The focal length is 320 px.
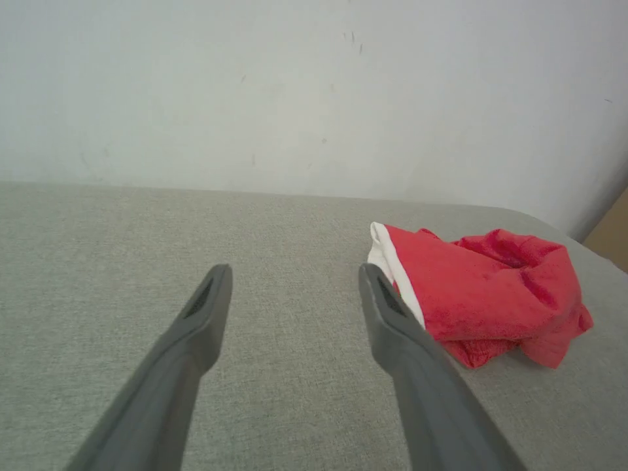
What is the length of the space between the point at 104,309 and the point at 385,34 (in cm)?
54.4

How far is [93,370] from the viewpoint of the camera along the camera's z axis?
0.172 metres

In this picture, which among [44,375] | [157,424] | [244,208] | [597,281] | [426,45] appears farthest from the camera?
[426,45]

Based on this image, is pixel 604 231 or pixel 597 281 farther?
pixel 604 231

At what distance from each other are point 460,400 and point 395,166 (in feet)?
2.091

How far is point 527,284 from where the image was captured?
262mm

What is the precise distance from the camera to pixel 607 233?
0.866 meters

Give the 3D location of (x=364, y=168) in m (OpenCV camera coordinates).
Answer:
(0.100, -0.133, 0.645)

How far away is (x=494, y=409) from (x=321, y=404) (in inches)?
5.18

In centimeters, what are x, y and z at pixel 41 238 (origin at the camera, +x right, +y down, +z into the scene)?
(-22.4, 0.2, 25.1)

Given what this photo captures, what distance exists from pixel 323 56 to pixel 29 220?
0.449m

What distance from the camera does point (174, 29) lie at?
44.4 centimetres

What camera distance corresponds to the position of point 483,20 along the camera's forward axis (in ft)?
1.773

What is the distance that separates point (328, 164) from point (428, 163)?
22.0cm

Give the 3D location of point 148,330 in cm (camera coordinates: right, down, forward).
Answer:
(-10.8, 6.2, 20.1)

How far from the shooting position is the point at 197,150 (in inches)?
21.40

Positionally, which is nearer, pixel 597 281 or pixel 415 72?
pixel 597 281

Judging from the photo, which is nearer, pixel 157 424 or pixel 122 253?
pixel 157 424

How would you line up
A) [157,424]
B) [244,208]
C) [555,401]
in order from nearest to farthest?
[157,424]
[555,401]
[244,208]

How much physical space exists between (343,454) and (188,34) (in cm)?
53.1

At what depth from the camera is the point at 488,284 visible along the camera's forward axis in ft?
0.829

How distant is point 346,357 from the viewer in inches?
8.84

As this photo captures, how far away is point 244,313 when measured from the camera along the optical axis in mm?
235
